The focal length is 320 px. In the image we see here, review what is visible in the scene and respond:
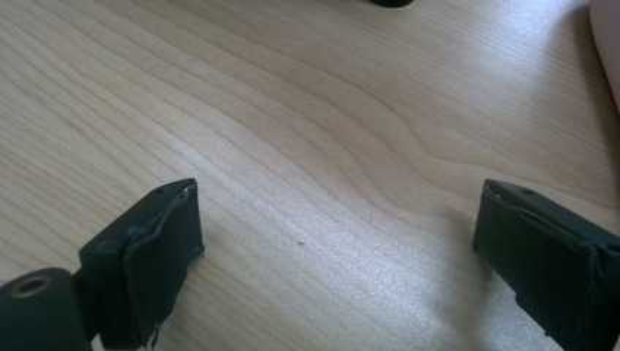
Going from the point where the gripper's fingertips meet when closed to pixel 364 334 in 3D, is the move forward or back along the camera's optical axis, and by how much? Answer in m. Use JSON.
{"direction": "back", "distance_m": 0.024}

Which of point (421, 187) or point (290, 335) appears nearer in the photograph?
point (290, 335)

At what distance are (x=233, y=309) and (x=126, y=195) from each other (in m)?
0.055

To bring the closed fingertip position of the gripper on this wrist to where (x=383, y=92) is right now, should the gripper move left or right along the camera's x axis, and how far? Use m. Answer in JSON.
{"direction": "right", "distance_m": 0.021}

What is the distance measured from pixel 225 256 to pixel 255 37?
9.9 centimetres

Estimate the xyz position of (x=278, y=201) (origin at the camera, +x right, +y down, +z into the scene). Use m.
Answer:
(-0.010, 0.009, 0.108)

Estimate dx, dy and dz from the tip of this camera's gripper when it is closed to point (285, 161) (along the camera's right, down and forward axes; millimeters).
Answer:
(-17, -11, 3)

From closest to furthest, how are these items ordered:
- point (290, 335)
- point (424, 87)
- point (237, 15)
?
point (290, 335) < point (424, 87) < point (237, 15)

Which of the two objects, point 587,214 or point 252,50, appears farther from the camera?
point 252,50

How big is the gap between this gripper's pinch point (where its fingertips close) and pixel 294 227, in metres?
0.019

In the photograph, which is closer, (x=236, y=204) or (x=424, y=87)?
(x=236, y=204)

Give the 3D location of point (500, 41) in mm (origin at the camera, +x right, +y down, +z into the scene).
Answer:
(86, -60, 143)

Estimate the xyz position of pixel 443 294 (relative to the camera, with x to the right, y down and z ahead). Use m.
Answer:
(0.040, 0.035, 0.093)

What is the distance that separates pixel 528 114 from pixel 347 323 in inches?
4.16

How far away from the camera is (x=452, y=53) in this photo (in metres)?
0.139

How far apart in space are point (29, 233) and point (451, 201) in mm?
139

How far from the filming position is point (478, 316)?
0.090m

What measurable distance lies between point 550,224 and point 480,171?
2.02 inches

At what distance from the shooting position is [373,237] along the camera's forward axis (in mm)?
101

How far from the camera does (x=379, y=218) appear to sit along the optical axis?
0.104 m

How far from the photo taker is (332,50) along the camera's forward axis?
14.0 centimetres

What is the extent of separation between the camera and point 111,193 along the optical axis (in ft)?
0.359

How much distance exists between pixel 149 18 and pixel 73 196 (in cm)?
9.2

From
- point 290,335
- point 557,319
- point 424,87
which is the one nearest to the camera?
point 557,319

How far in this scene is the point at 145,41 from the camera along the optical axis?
143mm

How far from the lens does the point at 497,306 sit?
9.2 centimetres

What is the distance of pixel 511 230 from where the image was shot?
7.3cm
